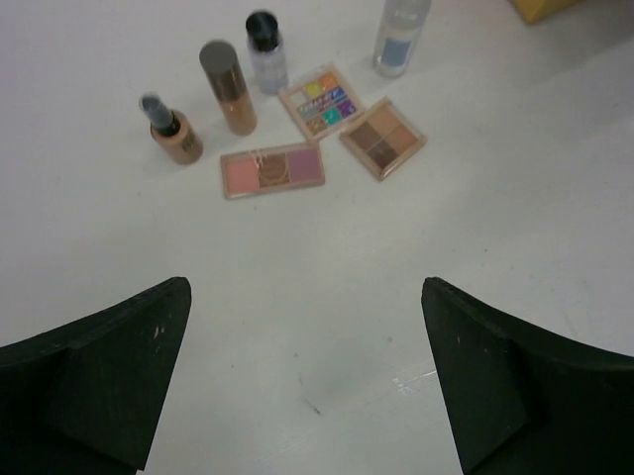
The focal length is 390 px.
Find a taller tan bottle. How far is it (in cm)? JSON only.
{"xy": [219, 58], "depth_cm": 30.6}
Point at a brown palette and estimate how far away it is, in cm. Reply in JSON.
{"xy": [381, 138], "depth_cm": 41.1}
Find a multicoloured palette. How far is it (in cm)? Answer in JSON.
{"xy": [322, 103], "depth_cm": 41.6}
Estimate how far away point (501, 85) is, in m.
0.430
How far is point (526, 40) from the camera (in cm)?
44.1
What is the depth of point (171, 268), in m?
0.389
